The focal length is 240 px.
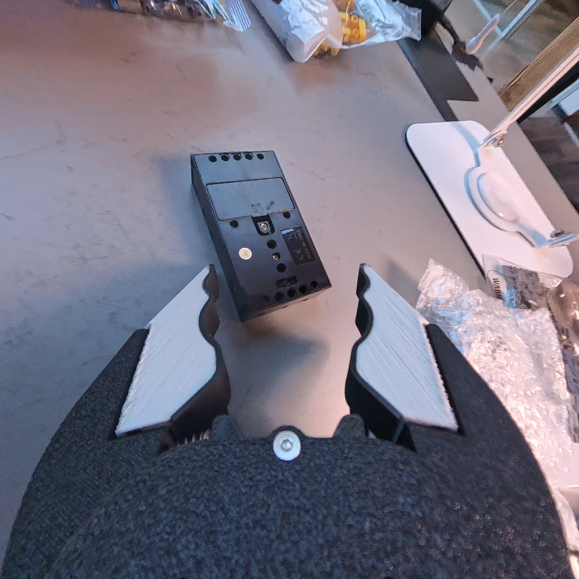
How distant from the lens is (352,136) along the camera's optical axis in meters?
0.239

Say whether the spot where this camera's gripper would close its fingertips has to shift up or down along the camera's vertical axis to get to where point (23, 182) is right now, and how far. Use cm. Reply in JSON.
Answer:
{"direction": "up", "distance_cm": 4.5}

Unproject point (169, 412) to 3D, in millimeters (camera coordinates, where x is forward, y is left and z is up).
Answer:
(62, 30, -31)

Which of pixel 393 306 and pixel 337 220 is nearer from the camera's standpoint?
pixel 393 306

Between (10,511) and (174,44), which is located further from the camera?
(174,44)

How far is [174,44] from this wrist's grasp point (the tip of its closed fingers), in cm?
21.5

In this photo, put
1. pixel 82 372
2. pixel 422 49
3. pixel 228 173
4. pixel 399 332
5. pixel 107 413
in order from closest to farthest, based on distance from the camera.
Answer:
pixel 107 413 → pixel 399 332 → pixel 82 372 → pixel 228 173 → pixel 422 49

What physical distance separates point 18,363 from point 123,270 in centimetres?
6.0

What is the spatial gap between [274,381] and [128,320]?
8.8 centimetres

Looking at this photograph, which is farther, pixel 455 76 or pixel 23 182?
pixel 455 76

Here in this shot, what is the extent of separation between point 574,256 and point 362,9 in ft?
1.272

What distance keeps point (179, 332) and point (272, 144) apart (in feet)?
0.593

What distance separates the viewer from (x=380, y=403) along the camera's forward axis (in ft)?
0.211

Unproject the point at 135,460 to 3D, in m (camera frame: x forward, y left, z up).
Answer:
(0.053, 0.034, -0.037)

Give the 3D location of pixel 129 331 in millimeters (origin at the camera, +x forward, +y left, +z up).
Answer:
(130, 86, -22)

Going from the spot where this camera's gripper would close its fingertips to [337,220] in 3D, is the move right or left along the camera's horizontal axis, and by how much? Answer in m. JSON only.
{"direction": "right", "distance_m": 0.040}

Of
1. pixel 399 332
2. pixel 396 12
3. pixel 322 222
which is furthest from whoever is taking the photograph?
pixel 396 12

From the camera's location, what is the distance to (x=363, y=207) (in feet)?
0.705

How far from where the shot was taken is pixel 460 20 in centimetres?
243.5

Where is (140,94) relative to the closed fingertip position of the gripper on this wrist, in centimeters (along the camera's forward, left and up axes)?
(2.3, 10.8, 12.6)

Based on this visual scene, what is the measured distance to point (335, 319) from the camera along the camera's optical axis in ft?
0.566

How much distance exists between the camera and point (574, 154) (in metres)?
2.331

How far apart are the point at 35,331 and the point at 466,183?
0.384 metres

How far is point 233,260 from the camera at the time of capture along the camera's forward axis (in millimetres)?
135

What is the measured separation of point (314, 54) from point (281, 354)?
0.304 m

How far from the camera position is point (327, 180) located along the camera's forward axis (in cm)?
21.0

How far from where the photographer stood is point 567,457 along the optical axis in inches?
5.77
